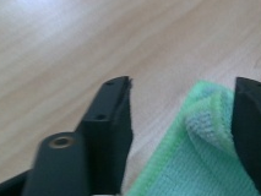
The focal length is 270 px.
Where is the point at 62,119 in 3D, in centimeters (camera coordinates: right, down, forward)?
(-4.0, 1.3, 16.3)

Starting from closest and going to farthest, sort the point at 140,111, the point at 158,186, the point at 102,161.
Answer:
the point at 102,161 → the point at 158,186 → the point at 140,111

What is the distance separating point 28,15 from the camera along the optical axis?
0.675ft

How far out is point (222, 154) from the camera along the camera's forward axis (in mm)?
134

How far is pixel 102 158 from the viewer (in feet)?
0.27

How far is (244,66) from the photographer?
16.9cm

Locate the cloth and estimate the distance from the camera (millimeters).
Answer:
[206, 121], 129 millimeters

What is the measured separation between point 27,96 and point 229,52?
134mm

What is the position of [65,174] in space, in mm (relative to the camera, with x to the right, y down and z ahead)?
(-15, 18, 66)

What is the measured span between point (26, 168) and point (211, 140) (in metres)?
0.10

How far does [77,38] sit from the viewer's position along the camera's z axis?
0.19 m

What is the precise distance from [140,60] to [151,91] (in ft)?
0.08

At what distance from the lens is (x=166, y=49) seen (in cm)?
18.1

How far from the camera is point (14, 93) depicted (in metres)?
0.17

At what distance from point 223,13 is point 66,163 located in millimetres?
171

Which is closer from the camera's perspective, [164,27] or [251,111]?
[251,111]

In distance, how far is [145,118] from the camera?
158mm

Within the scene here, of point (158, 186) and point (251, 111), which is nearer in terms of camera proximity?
point (251, 111)
